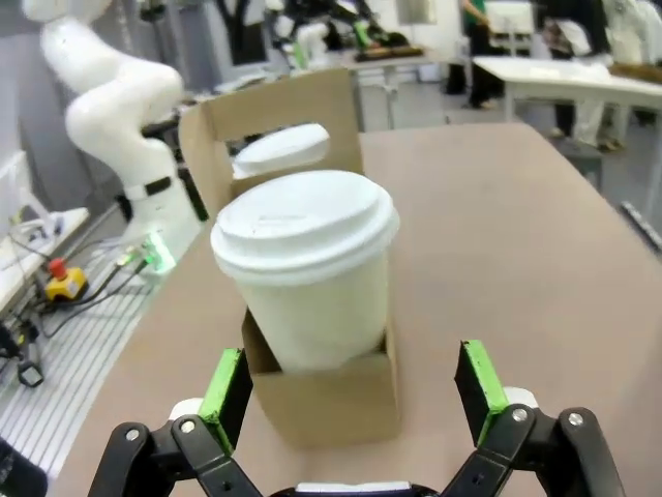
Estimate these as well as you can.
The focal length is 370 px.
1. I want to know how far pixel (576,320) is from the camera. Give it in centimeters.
28.7 cm from the camera.
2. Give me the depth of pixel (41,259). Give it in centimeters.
71.4 cm from the camera.
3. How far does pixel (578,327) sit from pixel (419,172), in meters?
approx 0.374 m
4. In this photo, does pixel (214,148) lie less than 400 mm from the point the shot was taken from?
Yep.
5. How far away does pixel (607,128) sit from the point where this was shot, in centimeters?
278.4 cm from the camera.
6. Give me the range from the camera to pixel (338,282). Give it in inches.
It's about 6.3 in away.
